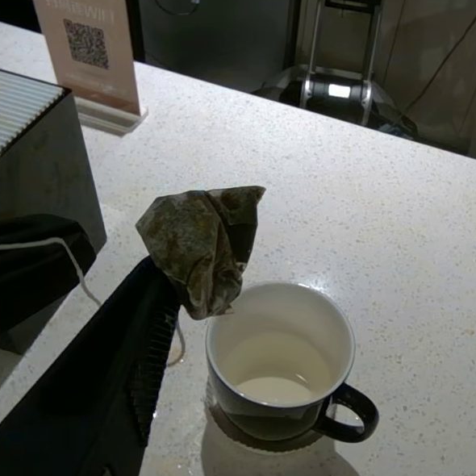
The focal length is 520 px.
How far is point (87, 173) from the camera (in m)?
0.414
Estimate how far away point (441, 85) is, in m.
1.743
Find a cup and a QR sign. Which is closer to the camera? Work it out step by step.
Cup: at (280, 343), depth ~ 36.9 cm
QR sign: at (86, 39), depth ~ 50.7 cm
Compare the depths: 36.9 < 50.7
Closer to the camera: cup
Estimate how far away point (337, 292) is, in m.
0.467
